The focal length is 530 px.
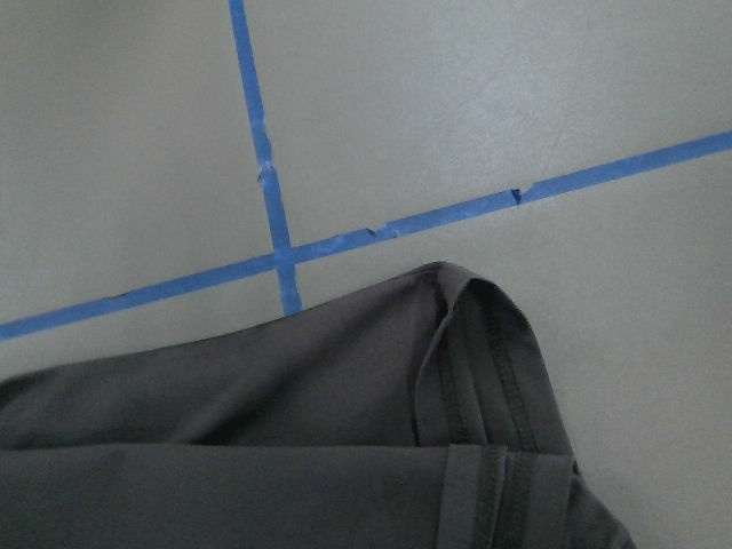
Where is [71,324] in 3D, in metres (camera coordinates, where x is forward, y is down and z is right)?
(0.292, 0.028, -0.163)

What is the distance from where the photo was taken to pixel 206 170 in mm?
314

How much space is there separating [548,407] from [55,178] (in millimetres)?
314

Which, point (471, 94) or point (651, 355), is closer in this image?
point (651, 355)

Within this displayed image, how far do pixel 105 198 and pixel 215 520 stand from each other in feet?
0.651

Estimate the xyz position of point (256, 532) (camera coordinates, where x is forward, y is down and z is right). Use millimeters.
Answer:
(228, 112, -48)

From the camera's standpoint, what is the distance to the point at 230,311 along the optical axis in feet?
0.918

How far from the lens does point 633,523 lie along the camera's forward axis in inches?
8.56

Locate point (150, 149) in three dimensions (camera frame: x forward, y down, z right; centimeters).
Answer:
(32.7, -7.6, -13.4)

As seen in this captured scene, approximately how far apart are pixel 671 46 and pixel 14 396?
0.404 m

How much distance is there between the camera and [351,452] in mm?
233

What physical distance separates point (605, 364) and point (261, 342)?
164 millimetres

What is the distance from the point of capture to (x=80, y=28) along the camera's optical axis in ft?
1.232

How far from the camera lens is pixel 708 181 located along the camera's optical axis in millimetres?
265

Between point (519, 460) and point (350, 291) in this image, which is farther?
point (350, 291)

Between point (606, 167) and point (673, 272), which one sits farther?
point (606, 167)

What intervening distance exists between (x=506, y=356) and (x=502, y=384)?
0.043ft

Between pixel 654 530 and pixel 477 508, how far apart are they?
73 millimetres

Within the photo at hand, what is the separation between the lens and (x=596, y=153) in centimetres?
27.9

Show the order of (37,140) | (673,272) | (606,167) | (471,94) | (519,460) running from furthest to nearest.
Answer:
(37,140)
(471,94)
(606,167)
(673,272)
(519,460)

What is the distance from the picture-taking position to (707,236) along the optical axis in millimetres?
255

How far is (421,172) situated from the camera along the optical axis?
292 mm

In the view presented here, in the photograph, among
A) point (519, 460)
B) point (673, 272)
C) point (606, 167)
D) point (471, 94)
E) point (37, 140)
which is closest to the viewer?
point (519, 460)
